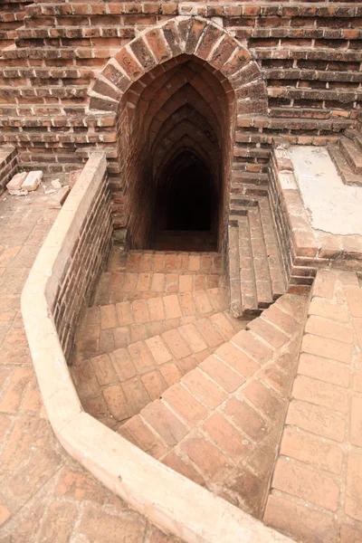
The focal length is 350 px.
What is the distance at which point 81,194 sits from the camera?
3.59 meters

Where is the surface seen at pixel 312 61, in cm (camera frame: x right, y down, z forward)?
(135, -216, 356)

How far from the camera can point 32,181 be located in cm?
433

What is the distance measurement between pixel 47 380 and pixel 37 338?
0.34m

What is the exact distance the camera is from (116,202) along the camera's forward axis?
471 centimetres

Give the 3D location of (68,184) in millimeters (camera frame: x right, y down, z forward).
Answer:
(-1441, -1117, 4438)

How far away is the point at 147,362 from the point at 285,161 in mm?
2525

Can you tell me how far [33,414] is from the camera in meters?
2.23

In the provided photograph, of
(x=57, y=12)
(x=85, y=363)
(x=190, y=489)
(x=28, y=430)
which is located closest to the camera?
(x=190, y=489)

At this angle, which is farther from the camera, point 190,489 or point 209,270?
point 209,270

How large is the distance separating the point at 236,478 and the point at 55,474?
101 centimetres

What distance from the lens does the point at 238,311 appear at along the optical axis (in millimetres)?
3369

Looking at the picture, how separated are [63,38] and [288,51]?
232 cm

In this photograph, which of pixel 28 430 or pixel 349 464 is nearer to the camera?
pixel 349 464

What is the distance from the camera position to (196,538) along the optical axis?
1524 millimetres

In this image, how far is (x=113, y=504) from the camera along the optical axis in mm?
1810

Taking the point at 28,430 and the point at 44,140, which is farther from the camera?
the point at 44,140

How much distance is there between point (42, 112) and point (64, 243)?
2.05 meters

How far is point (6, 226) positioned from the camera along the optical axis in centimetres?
387

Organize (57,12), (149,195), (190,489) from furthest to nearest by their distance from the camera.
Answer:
(149,195), (57,12), (190,489)

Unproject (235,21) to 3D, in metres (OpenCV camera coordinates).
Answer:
(0.54, -2.45, 3.40)

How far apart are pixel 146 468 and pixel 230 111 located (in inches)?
160

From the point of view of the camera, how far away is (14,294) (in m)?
3.07
